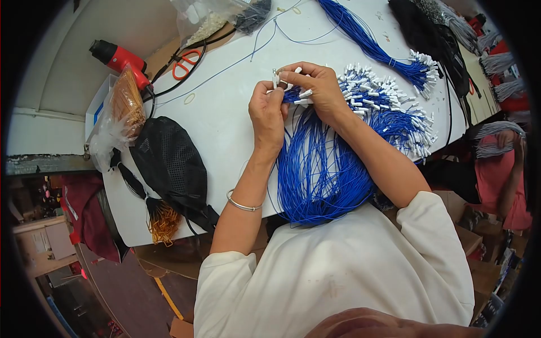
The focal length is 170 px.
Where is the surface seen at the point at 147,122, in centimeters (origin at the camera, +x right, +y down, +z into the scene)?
(-31.8, -12.7, 34.5)

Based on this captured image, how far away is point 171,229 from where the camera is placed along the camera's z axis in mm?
333

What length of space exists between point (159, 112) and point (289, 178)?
0.368m

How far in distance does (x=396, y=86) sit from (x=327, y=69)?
0.177 metres

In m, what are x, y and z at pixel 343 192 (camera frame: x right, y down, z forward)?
(0.131, 0.037, 0.299)

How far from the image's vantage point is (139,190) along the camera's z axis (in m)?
0.350

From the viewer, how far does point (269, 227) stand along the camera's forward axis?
0.562 m

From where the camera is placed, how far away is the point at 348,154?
0.949 feet

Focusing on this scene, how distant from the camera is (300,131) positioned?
1.014 ft

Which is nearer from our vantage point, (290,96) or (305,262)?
(305,262)

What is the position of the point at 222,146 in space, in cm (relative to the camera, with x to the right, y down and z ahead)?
(-10.3, -5.2, 34.1)

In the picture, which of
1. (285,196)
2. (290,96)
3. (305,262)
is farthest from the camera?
(285,196)

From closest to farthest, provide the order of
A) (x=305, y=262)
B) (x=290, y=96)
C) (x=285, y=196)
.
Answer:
1. (x=305, y=262)
2. (x=290, y=96)
3. (x=285, y=196)

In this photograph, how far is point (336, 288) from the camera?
15.8cm

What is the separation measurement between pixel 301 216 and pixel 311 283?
5.92 inches

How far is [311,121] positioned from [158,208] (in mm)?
375

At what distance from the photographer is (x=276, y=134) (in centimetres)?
25.6

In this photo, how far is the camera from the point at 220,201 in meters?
0.346

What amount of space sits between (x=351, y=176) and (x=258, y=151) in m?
0.170

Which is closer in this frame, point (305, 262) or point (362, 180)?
point (305, 262)

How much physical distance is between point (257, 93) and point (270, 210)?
213 millimetres

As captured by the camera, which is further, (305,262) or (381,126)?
(381,126)

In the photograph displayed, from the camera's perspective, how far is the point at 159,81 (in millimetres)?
364
